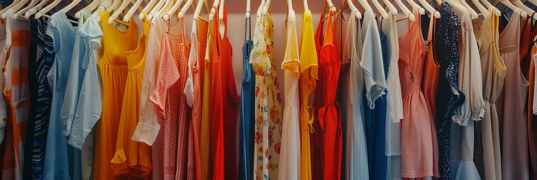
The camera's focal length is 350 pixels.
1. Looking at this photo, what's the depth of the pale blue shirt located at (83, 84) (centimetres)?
160.2
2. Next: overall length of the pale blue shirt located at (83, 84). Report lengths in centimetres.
63.0
